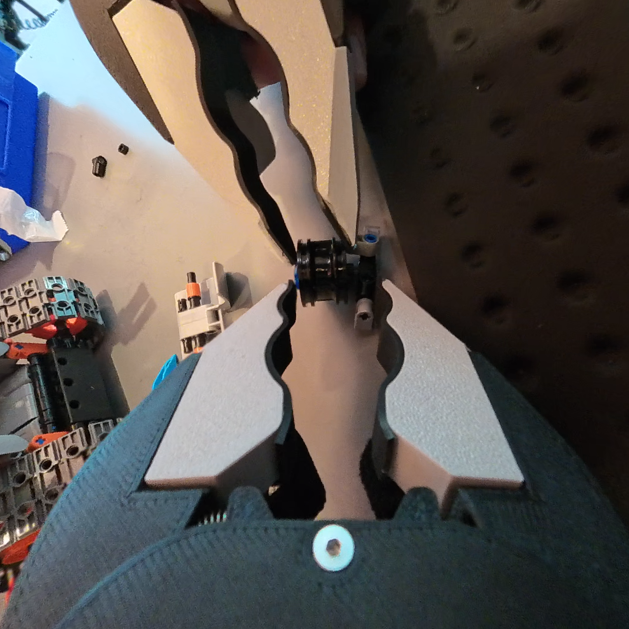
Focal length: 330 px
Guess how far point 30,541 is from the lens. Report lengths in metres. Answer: 0.207 m
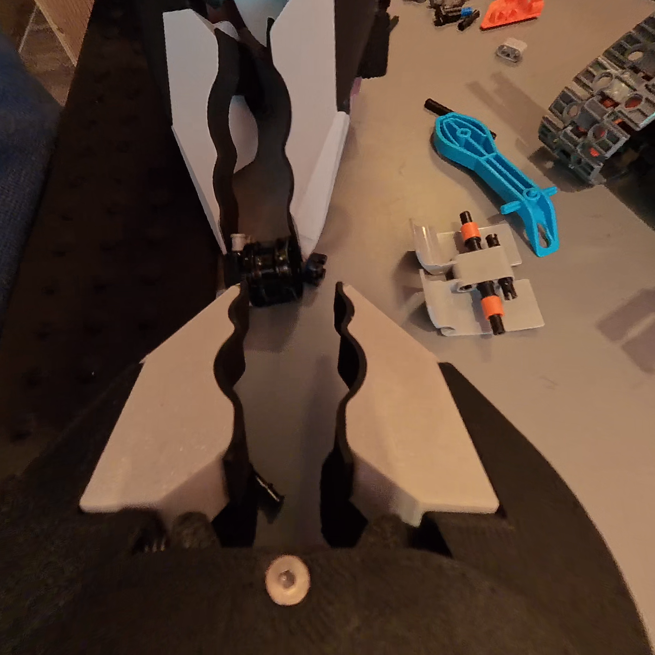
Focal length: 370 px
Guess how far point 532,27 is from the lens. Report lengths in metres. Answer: 0.257 m
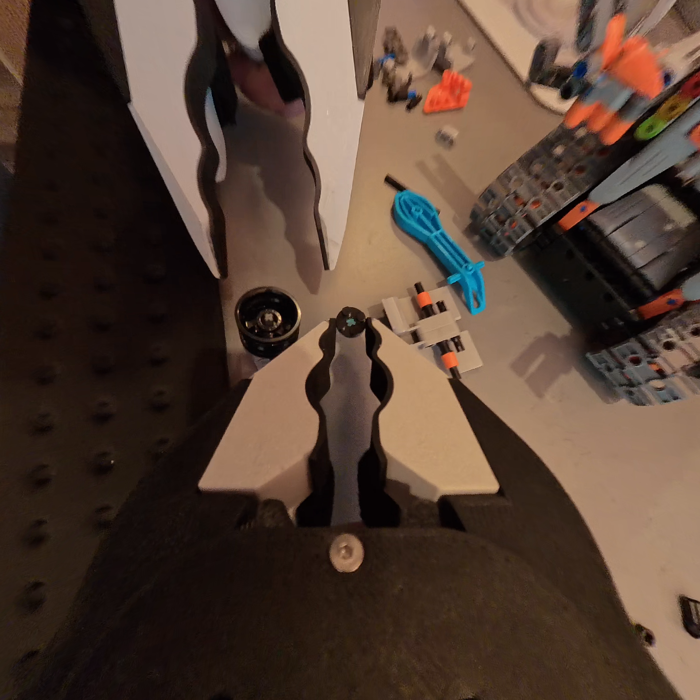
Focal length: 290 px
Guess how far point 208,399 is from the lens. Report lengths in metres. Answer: 0.140 m
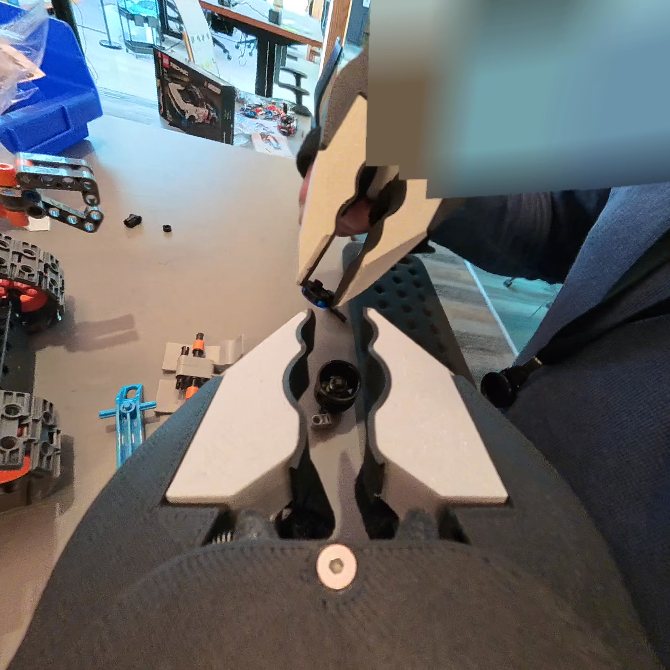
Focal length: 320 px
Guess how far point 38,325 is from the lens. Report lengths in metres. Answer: 0.214 m
